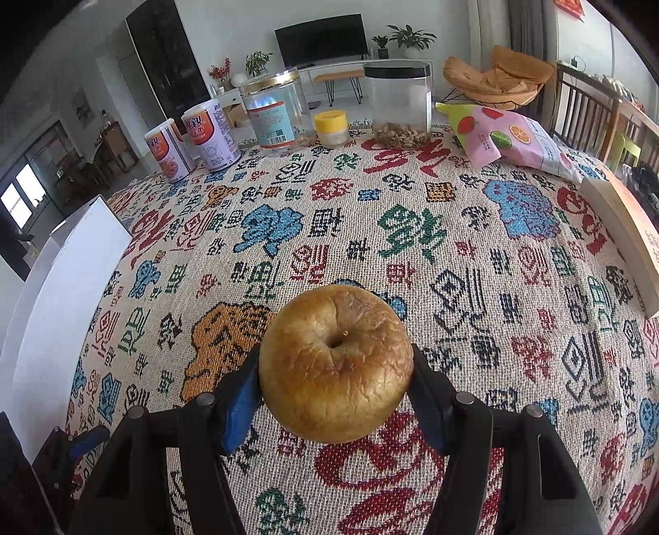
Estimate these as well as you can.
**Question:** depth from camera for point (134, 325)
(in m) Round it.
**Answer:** About 0.21 m from the camera.

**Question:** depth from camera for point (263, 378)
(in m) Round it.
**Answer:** About 0.09 m from the camera.

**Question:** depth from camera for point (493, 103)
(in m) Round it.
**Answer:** About 1.02 m from the camera.

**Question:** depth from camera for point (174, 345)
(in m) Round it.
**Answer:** About 0.19 m from the camera.

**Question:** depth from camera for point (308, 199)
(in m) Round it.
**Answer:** About 0.26 m from the camera.

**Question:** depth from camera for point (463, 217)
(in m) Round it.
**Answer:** About 0.21 m from the camera.

